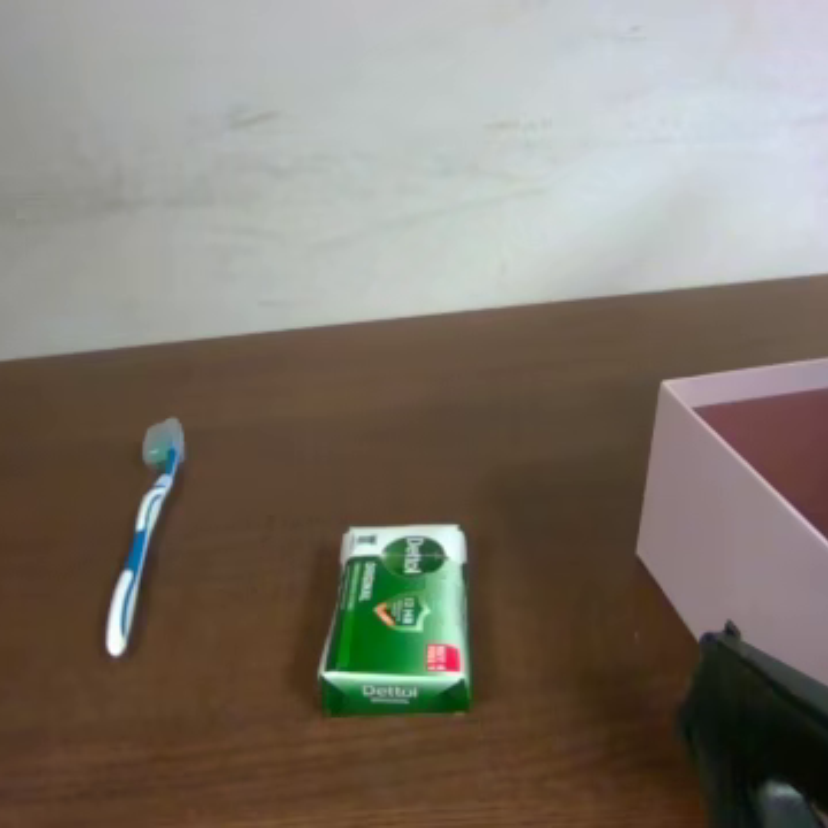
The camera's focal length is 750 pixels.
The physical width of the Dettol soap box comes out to 0.053 meters.
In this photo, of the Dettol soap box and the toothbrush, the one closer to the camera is the Dettol soap box.
